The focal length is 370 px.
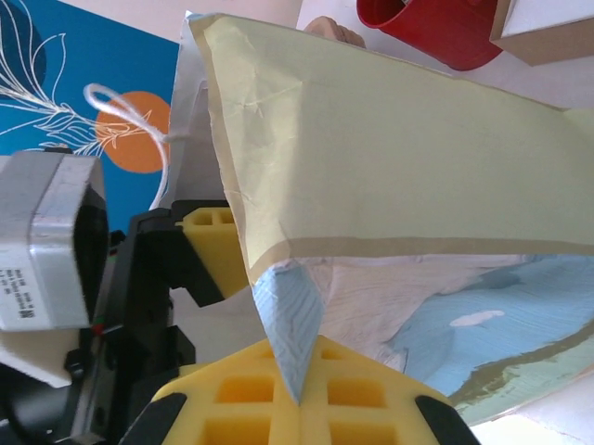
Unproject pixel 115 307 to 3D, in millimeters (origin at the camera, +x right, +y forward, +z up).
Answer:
(-68, 137, -32)

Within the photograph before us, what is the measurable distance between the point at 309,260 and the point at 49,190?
0.232 ft

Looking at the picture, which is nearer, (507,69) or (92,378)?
(92,378)

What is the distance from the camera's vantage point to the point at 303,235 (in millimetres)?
74

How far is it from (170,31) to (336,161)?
2.459 ft

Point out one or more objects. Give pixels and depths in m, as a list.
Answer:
- pale yellow paper bag [390, 158]: 0.096 m

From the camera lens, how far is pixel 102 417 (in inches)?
4.61

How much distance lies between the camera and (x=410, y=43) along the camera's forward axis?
0.324 m

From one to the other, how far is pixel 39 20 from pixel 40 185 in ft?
2.351

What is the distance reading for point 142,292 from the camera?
6.06 inches

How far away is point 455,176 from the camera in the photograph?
0.102m

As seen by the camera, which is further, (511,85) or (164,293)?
(511,85)

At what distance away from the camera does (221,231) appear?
177 millimetres

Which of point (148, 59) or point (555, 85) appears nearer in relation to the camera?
point (555, 85)

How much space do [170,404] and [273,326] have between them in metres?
0.021

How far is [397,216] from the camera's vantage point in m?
0.085

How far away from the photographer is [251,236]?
0.077 m

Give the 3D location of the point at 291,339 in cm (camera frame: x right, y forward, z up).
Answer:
(-0.1, 6.7, -2.2)
